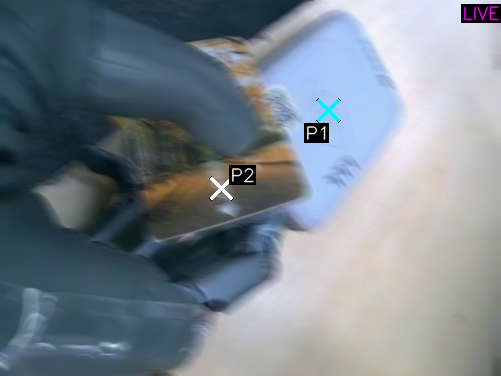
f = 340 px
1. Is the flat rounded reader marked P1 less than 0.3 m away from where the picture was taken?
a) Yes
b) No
a) Yes
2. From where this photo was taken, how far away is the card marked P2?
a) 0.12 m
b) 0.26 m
a) 0.12 m
